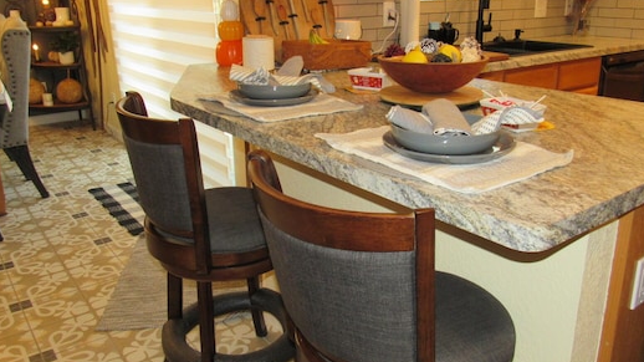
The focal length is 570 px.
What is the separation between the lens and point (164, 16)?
12.0 feet

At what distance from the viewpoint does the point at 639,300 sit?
1.22 meters

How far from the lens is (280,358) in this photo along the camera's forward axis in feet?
5.99

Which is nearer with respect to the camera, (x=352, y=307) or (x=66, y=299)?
(x=352, y=307)

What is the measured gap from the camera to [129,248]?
310 centimetres

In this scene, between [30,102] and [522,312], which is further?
[30,102]

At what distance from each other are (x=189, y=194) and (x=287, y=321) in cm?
40

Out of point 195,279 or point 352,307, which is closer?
point 352,307

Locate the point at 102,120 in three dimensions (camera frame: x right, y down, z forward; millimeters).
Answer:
(-2064, -575, 5503)

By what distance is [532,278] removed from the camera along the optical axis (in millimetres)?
1249

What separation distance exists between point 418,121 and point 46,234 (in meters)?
2.79

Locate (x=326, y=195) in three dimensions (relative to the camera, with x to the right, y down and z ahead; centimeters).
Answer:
(2, 5, 189)

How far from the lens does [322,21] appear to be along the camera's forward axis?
9.12 ft

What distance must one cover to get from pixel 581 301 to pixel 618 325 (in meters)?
0.15

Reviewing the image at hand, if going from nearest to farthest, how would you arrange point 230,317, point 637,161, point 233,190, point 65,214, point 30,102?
point 637,161, point 233,190, point 230,317, point 65,214, point 30,102

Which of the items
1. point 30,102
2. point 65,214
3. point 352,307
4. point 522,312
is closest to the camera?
point 352,307

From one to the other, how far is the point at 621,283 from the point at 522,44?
2.98 meters

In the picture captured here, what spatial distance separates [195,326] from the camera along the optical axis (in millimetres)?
2171

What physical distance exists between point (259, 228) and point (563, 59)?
8.18ft

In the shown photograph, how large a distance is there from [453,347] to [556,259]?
0.33m

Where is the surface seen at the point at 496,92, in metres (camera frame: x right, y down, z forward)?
(0.58, -0.29, 1.86)

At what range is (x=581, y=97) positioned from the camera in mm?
1743

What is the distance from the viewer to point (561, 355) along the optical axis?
1.17 m
